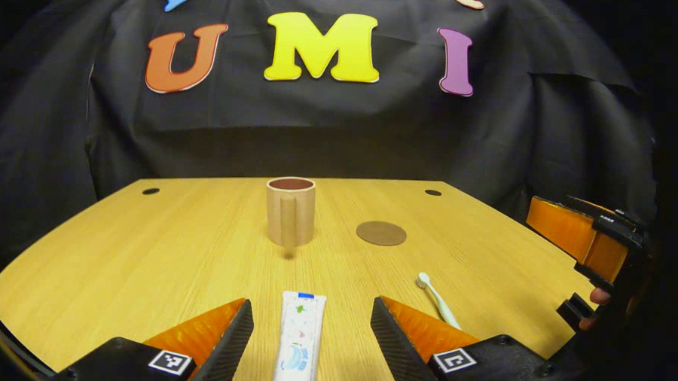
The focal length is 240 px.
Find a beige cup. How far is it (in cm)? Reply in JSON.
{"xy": [291, 191], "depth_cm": 31.8}
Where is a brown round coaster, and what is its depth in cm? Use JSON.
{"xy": [381, 233], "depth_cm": 39.1}
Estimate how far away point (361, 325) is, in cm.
20.7
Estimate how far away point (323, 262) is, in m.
0.311
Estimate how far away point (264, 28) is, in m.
0.569
